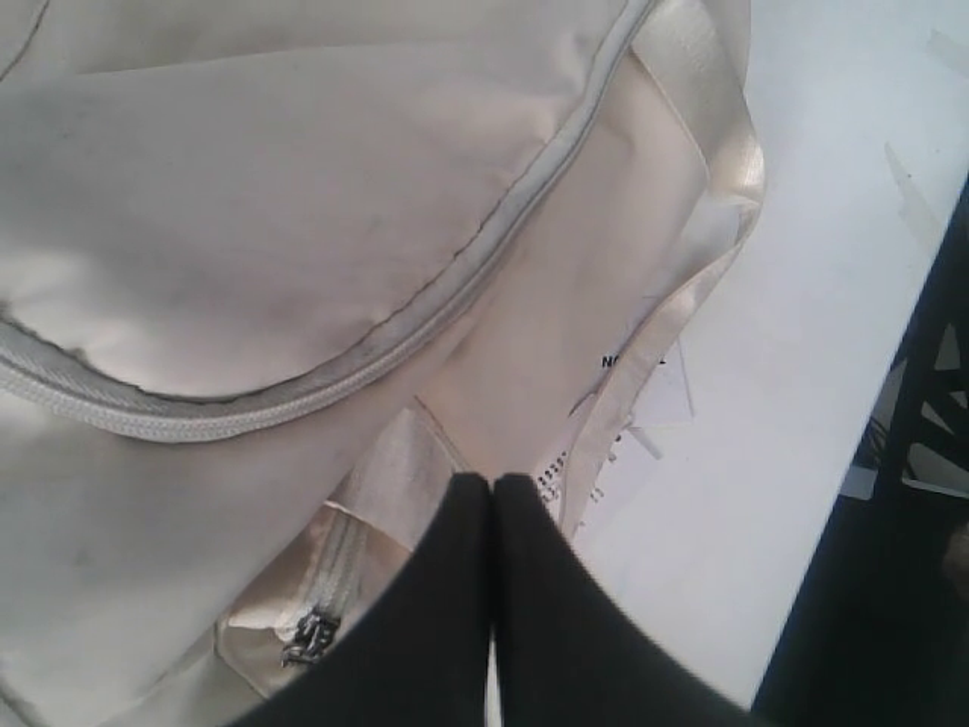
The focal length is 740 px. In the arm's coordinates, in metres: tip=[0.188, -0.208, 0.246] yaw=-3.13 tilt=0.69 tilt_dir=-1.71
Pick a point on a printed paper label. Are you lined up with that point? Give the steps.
Printed paper label: pixel (671, 397)
Spot straight below the gripper: (420, 562)
Offset right in the image ~ 0.122 m
Offset up in the image ~ 0.080 m
Image right, in the arm's axes = (cos(yaw), sin(yaw)) = (cos(-3.13), sin(-3.13)) = (-1.000, -0.012)
Image up, in the arm's axes = (-sin(yaw), cos(yaw)) = (0.012, -1.000)
Move = offset right * image right + offset up * image up = 0.122 * (-1.000, -0.012) + 0.080 * (0.012, -1.000) = (-0.121, -0.081) m
New position = tip + move = (0.188, -0.208) + (-0.121, -0.081) = (0.067, -0.289) m
Distance to move = sqrt((-0.121)**2 + (-0.081)**2) = 0.146 m
Lined up (within 0.02 m)? 0.146 >= 0.02, so no
